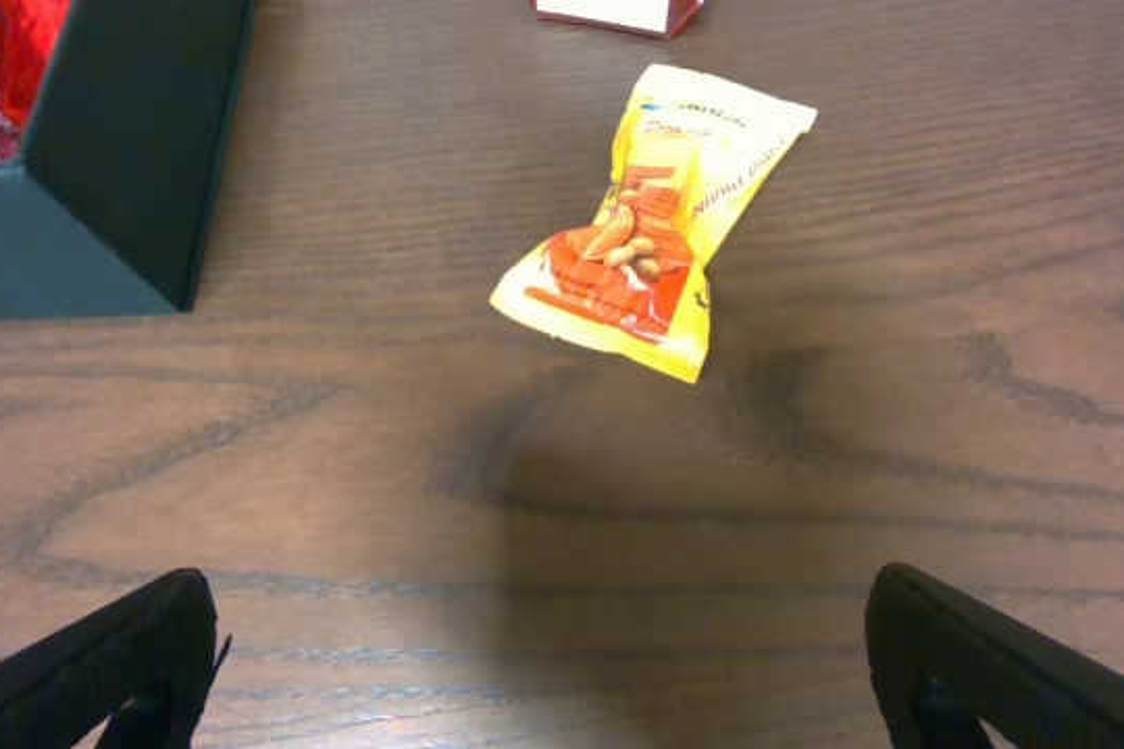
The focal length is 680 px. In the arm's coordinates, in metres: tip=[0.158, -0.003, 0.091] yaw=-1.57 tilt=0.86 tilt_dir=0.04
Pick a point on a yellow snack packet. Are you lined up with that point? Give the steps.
Yellow snack packet: at (608, 283)
Going straight down, the gripper lands at: (549, 648)
Gap right in the image ≈ 0.019 m
Gap up in the image ≈ 0.097 m
Image right, in the arm's axes = (cos(yaw), sin(yaw)) = (cos(-1.57), sin(-1.57)) = (0.001, -1.000)
Image up, in the arm's axes = (-sin(yaw), cos(yaw)) = (1.000, 0.001)
Move = gap right · image right + gap up · image up = 0.019 · (0.001, -1.000) + 0.097 · (1.000, 0.001) = (0.097, -0.019) m
Target = tip + move = (0.158, -0.003) + (0.097, -0.019) = (0.255, -0.022) m
Distance to move = √(0.097² + (-0.019)²) = 0.099 m
Lined up (within 0.02 m)? 0.099 ≥ 0.02, so no
